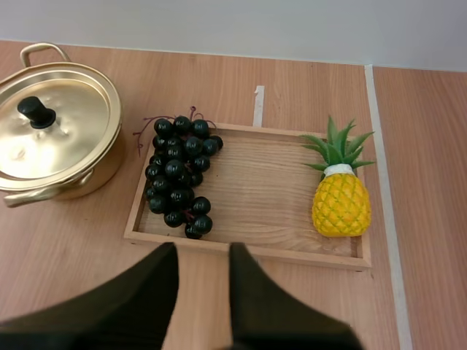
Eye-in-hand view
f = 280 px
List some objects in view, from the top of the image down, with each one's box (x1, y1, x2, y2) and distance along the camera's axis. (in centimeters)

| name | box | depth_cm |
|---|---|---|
| gold metal pot | [0, 43, 124, 208] | 29.8 |
| black grape bunch | [145, 106, 223, 239] | 31.5 |
| yellow toy pineapple | [303, 117, 374, 237] | 27.2 |
| wooden tray | [124, 125, 371, 271] | 34.3 |

